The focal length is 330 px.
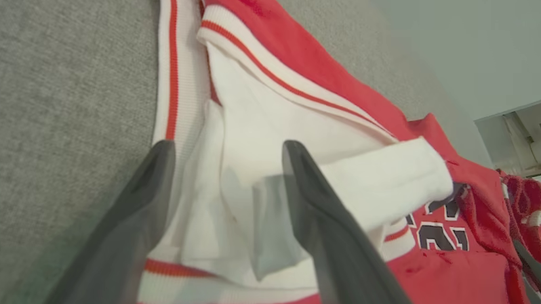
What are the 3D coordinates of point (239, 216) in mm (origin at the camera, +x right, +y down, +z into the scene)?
(-11, 23, 119)

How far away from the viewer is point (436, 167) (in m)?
0.17

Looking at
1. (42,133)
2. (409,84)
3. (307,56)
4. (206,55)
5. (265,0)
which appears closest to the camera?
(42,133)

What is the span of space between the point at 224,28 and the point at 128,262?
101mm

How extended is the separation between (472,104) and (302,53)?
1.15 metres

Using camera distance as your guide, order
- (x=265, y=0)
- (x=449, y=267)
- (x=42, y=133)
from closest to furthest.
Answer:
(x=42, y=133) → (x=265, y=0) → (x=449, y=267)

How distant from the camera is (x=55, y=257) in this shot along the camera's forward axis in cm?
8.4

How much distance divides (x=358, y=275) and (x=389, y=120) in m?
0.18

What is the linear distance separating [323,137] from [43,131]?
0.12 meters

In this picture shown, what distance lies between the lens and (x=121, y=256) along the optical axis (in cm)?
6.6

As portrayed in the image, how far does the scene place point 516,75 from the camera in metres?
1.02

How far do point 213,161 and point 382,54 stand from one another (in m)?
0.25

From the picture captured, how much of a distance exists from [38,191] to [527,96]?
133.6cm

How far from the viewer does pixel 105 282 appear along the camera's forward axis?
61mm

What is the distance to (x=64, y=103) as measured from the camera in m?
0.09

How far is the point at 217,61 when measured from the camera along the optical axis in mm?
131

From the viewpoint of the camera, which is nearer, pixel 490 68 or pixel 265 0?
pixel 265 0

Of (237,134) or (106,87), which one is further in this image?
(237,134)

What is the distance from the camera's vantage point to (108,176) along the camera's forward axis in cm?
9.9

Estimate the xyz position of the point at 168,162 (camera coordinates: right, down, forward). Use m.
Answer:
(-0.028, 0.003, 0.090)

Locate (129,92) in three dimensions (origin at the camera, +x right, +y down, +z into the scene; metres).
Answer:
(-0.050, -0.021, 0.111)

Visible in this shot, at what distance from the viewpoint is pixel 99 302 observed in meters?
0.06

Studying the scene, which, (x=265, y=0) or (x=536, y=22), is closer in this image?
(x=265, y=0)
